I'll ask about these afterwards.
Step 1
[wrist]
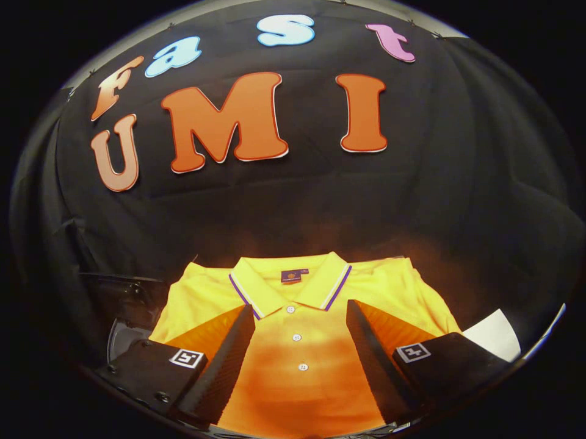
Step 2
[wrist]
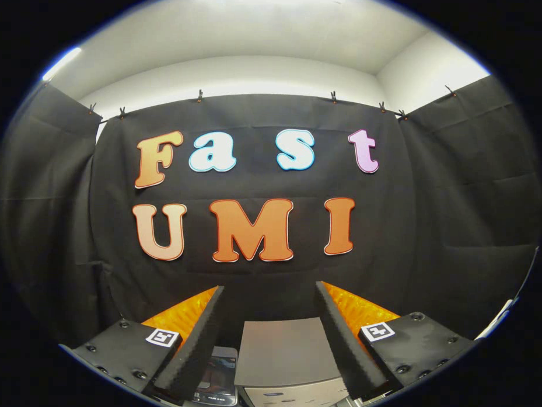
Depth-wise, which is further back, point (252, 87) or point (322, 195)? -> point (252, 87)
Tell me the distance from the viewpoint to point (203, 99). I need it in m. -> 0.92 m
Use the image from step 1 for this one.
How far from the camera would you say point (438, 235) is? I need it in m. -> 0.76 m
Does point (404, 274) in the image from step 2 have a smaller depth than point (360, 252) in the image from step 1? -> no
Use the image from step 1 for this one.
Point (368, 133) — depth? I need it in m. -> 0.54 m
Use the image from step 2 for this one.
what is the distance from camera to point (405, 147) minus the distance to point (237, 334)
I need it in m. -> 0.26 m
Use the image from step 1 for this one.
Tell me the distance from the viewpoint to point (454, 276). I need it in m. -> 0.83 m
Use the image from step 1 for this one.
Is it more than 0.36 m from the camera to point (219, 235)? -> yes
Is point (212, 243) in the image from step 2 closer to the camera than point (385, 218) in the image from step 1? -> no
